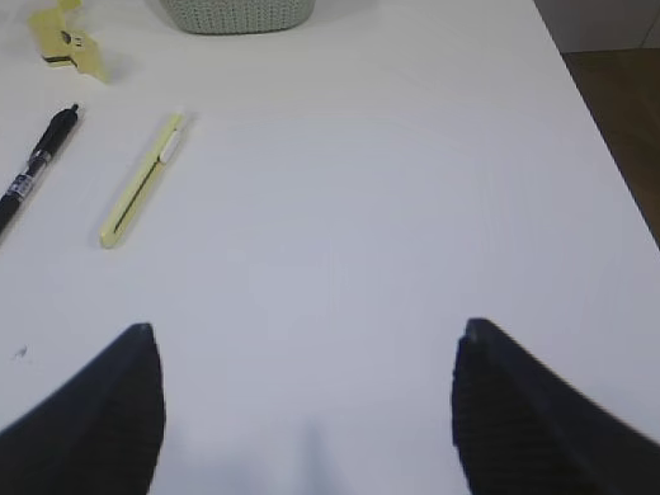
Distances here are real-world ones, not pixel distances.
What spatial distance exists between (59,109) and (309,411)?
300 mm

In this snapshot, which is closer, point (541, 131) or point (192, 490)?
point (192, 490)

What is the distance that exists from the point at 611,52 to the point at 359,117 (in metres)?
1.394

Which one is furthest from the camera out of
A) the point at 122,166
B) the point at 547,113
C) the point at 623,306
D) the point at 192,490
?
the point at 547,113

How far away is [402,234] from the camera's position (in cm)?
40.6

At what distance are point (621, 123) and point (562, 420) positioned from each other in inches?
61.15

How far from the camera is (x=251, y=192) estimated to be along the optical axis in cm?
42.2

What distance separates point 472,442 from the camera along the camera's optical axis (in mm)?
111

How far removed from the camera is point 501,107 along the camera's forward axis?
479 mm

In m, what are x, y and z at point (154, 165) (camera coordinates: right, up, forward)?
(-0.121, 0.056, 0.423)

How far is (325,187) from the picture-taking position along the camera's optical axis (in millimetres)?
427

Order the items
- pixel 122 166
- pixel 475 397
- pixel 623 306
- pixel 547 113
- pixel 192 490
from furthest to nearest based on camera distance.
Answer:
pixel 547 113 > pixel 122 166 > pixel 623 306 > pixel 192 490 > pixel 475 397

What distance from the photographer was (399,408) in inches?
13.43

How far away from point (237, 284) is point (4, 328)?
0.443 ft

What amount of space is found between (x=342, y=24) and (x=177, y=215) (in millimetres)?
241

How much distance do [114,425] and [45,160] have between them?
1.253 feet

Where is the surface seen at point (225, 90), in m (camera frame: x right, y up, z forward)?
(-0.082, 0.123, 0.481)

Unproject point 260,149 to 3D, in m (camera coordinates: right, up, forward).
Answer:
(-0.050, 0.071, 0.446)

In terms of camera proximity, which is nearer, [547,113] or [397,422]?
[397,422]

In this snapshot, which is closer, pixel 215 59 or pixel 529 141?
pixel 529 141

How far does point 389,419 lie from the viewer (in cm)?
33.7

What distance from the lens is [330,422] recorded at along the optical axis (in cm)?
33.5

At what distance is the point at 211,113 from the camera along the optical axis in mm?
466
